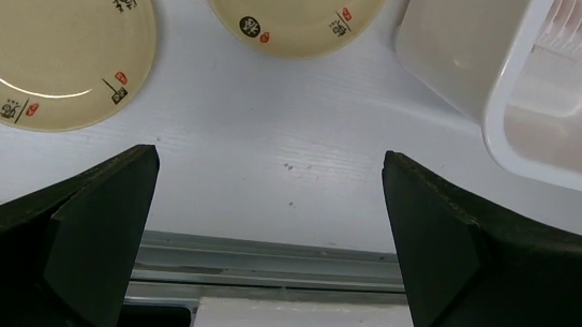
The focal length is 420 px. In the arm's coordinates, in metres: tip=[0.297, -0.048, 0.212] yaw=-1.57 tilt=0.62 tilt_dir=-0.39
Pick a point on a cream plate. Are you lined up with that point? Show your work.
Cream plate: at (49, 19)
Spot straight below the gripper: (211, 54)
Gap right in the image ~ -0.113 m
Gap up in the image ~ 0.030 m
Image right, in the arm's axes = (cos(yaw), sin(yaw)) = (cos(-1.57), sin(-1.57)) = (0.001, -1.000)
Image up, in the arm's axes = (-sin(yaw), cos(yaw)) = (1.000, 0.001)
Move = gap right * image right + gap up * image up = -0.113 * (0.001, -1.000) + 0.030 * (1.000, 0.001) = (0.030, 0.113) m
New position = tip + move = (0.297, -0.048) + (0.030, 0.113) = (0.327, 0.065) m
Length of the move = sqrt(0.030**2 + 0.113**2) = 0.117 m
Lined up (within 0.02 m)? 0.117 >= 0.02, so no
